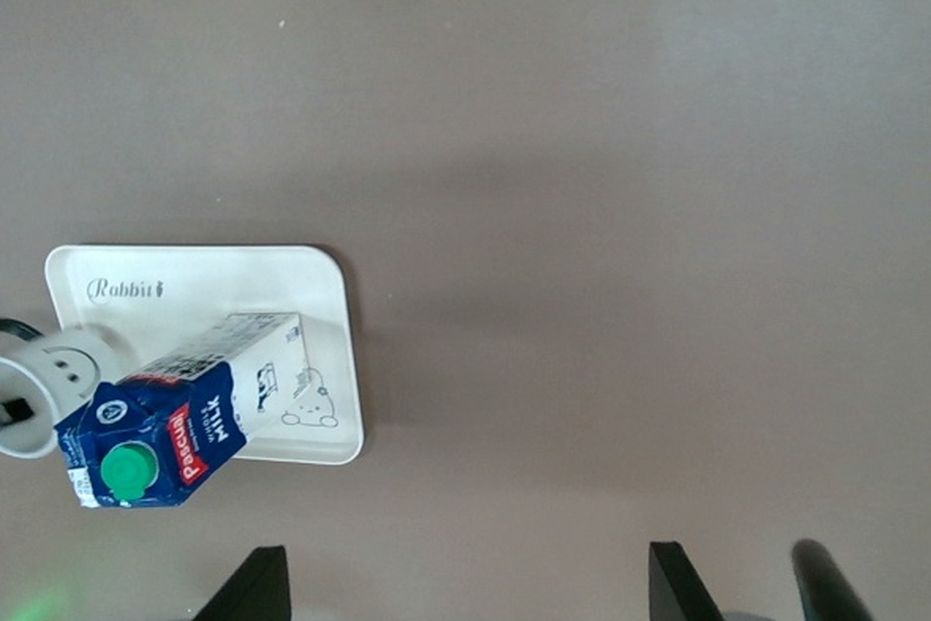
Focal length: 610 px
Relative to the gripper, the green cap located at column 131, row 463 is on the left.
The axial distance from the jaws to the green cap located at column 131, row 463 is 23 centimetres.
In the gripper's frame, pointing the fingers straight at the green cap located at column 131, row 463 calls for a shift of 23 centimetres left and 5 centimetres down.
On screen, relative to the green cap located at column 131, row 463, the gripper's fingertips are lower.
